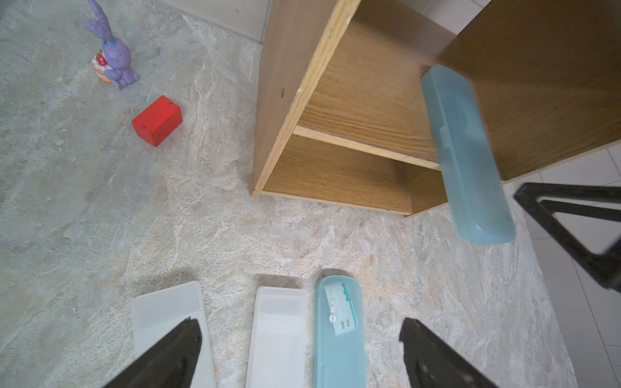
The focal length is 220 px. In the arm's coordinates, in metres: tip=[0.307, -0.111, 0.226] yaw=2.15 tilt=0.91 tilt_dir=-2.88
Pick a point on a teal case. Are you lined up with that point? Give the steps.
Teal case: at (339, 330)
Going straight down, the gripper lands at: (239, 305)
Offset right in the picture ≈ 0.139 m
Offset up in the picture ≈ -0.032 m
Picture right, in the arm's axes = (cos(yaw), sin(yaw)) = (cos(2.15), sin(2.15)) = (-0.547, 0.837)
Picture up, in the arm's axes = (-sin(yaw), cos(yaw)) = (-0.837, -0.547)
Move = offset right × picture right + offset up × picture up = 0.139 × (-0.547, 0.837) + (-0.032) × (-0.837, -0.547) = (-0.049, 0.134) m
Goal = tip + move = (0.307, -0.111) + (-0.049, 0.134) = (0.258, 0.023) m
Distance to move = √((-0.049)² + 0.134²) = 0.143 m
Lined up (within 0.02 m)? 0.143 ≥ 0.02, so no
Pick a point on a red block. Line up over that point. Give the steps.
Red block: at (158, 120)
Going straight down, the gripper lands at: (239, 305)
Offset right in the picture ≈ -0.129 m
Offset up in the picture ≈ 0.211 m
Picture right, in the arm's axes = (cos(yaw), sin(yaw)) = (cos(2.15), sin(2.15)) = (-0.547, 0.837)
Picture up, in the arm's axes = (-sin(yaw), cos(yaw)) = (-0.837, -0.547)
Move = offset right × picture right + offset up × picture up = -0.129 × (-0.547, 0.837) + 0.211 × (-0.837, -0.547) = (-0.106, -0.223) m
Goal = tip + move = (0.307, -0.111) + (-0.106, -0.223) = (0.201, -0.334) m
Distance to move = √((-0.106)² + (-0.223)²) = 0.247 m
Lined up before moving (within 0.02 m)? 0.247 ≥ 0.02, so no
